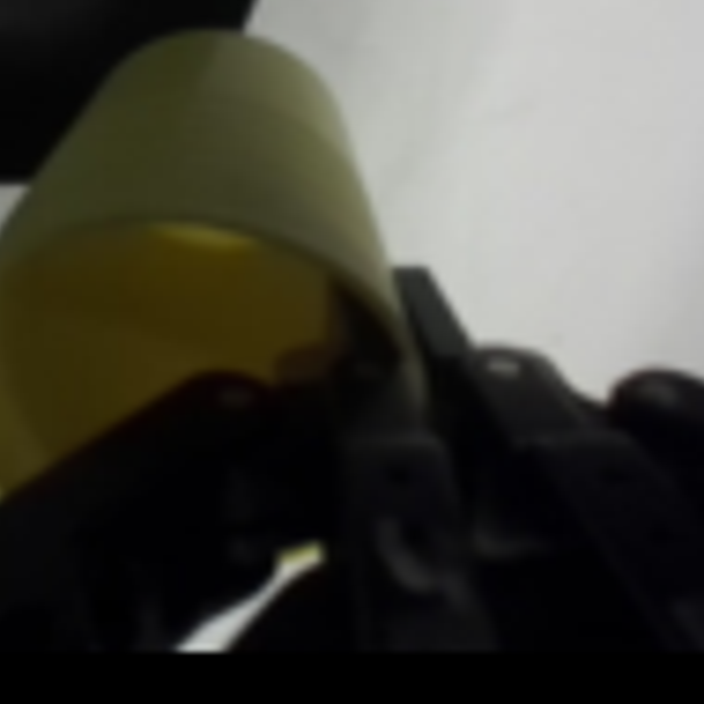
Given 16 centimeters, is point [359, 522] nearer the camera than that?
Yes.
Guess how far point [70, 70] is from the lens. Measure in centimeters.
32.2 centimeters.
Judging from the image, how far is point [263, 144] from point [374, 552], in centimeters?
7.6 centimeters.
